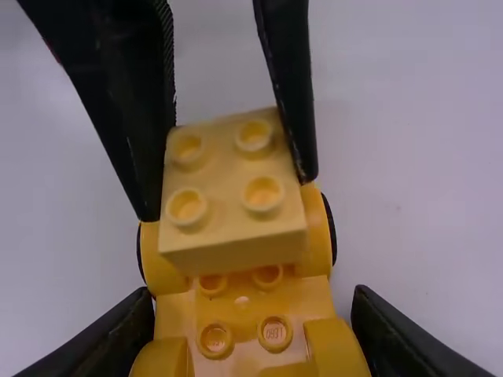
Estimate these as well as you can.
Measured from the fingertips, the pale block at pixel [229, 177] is 43 mm away.
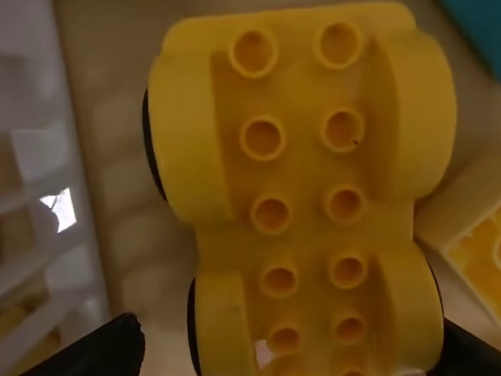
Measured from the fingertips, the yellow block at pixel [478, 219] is 60 mm away.
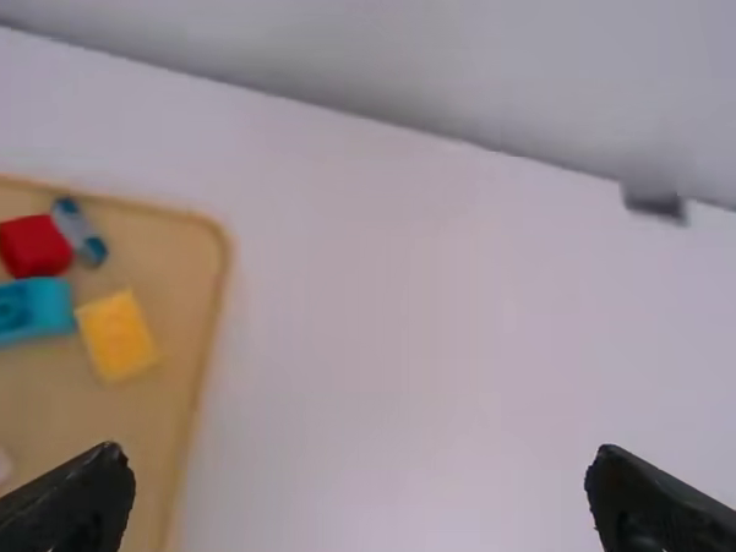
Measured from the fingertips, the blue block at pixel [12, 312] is 266 mm away.
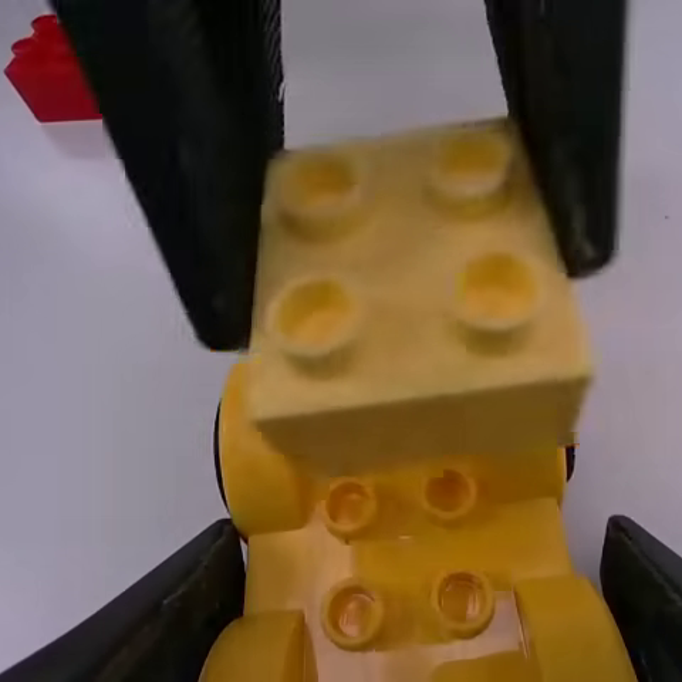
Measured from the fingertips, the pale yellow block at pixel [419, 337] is 54 mm away.
